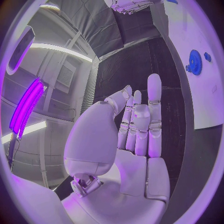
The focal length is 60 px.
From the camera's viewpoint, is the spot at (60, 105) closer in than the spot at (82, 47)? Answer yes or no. Yes
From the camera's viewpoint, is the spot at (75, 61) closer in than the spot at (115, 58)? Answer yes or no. No
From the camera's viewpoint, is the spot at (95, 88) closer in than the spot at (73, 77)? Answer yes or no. Yes
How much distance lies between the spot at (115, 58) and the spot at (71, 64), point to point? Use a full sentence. A straight line from the spot at (115, 58) to the spot at (71, 64) would be 1.44 m long.
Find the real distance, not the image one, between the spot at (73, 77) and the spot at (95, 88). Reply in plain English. Straight-line distance, the spot at (73, 77) to the spot at (95, 88): 1.07 m.
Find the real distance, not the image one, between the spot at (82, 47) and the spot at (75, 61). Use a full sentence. The spot at (75, 61) lies at a distance from the spot at (82, 47) of about 0.70 m.
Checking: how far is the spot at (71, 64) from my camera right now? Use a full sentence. The spot at (71, 64) lies at roughly 1.47 m from the camera.
